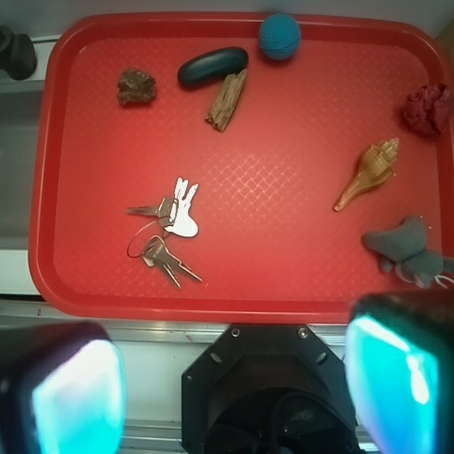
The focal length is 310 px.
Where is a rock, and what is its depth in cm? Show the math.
Position in the image: (137, 86)
Opposite edges: (117, 87), (156, 87)
Apparent size = 156 - 117 = 39 px
True size ≈ 3.8 cm
Distance from the camera = focal length × true size / apparent size = 310 × 3.8 / 39 = 30.2 cm
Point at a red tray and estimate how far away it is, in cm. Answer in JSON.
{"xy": [54, 273], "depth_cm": 29.9}
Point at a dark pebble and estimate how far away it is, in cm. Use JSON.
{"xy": [211, 66], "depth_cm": 30.1}
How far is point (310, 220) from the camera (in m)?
0.309
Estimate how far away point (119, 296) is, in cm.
30.0
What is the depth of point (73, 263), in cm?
30.1
